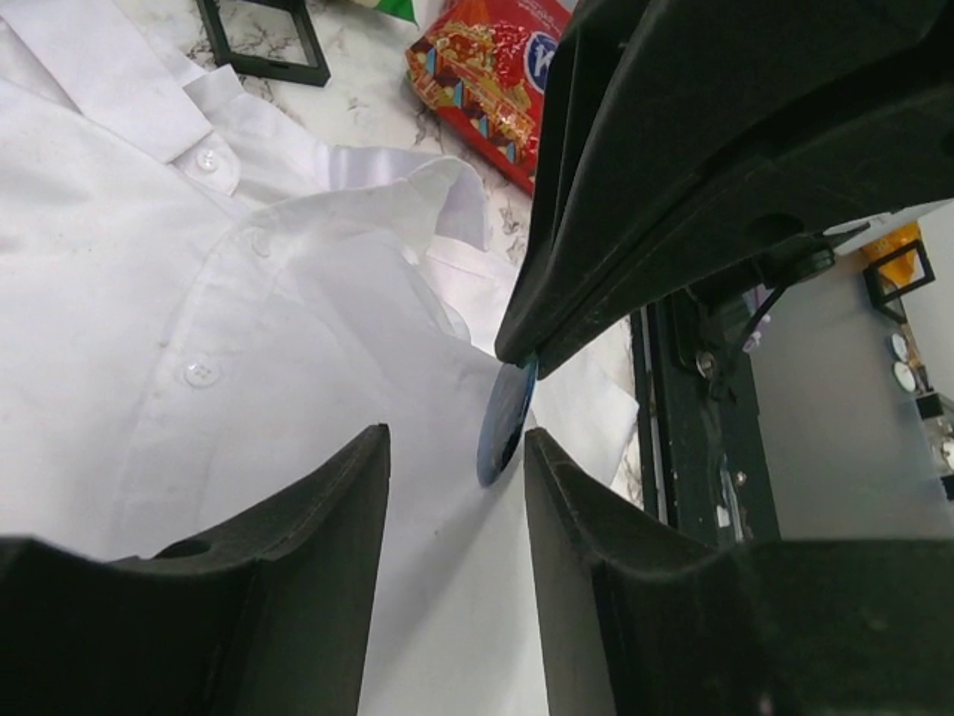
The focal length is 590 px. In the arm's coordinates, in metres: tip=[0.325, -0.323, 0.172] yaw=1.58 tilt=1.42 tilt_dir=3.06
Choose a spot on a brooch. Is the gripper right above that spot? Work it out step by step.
Brooch: at (504, 425)
Going straight down, the gripper lands at: (456, 438)
Offset right in the image ≈ 0.012 m
Offset up in the image ≈ 0.005 m
Image right, in the arm's axes = (cos(yaw), sin(yaw)) = (cos(1.58), sin(1.58)) = (-0.009, 1.000)
Image up, in the arm's axes = (-sin(yaw), cos(yaw)) = (-1.000, -0.009)
Move = offset right * image right + offset up * image up = 0.012 * (-0.009, 1.000) + 0.005 * (-1.000, -0.009) = (-0.005, 0.012) m
New position = tip + move = (0.325, -0.323) + (-0.005, 0.012) = (0.320, -0.311) m
Distance to move = sqrt((-0.005)^2 + 0.012^2) = 0.013 m
Lined up (within 0.02 m)? 0.013 < 0.02, so yes
